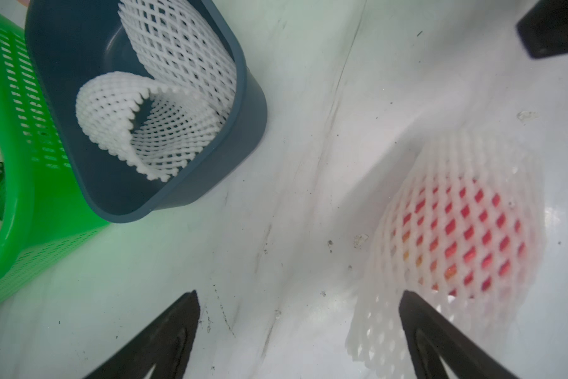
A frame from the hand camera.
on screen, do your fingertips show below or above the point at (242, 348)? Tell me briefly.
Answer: The fingertips appear above the point at (242, 348) in the image.
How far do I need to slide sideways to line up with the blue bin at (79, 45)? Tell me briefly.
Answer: 24.1 centimeters left or so.
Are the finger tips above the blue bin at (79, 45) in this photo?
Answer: No.
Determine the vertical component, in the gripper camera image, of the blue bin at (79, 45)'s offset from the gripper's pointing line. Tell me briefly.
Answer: 11.1 centimeters up.
